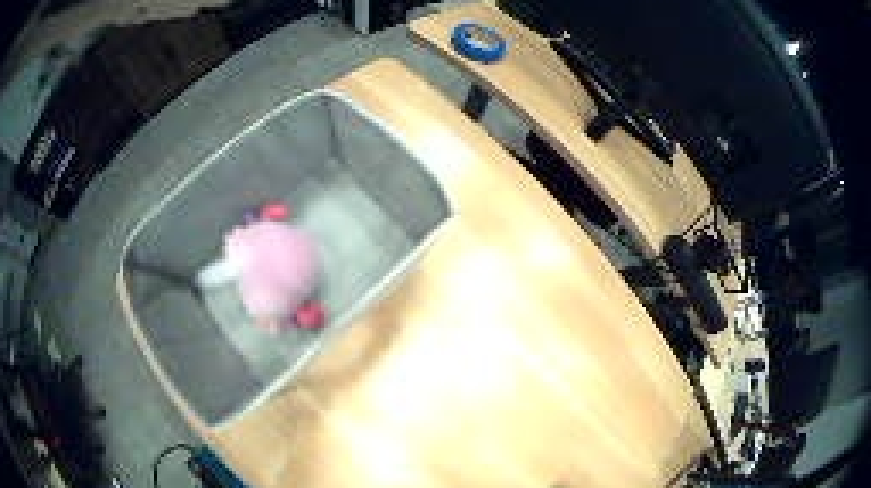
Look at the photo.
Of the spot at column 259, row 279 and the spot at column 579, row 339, the spot at column 579, row 339 is lower.
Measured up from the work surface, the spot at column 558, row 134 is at 6.2 centimeters.
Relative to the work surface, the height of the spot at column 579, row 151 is 6.2 centimeters.
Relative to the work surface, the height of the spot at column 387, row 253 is 1.8 centimeters.
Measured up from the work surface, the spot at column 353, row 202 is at 1.5 centimeters.
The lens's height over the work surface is 38.1 centimeters.
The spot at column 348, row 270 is 1.7 centimeters above the work surface.
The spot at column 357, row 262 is 1.7 centimeters above the work surface.
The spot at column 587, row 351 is 0.0 centimeters above the work surface.
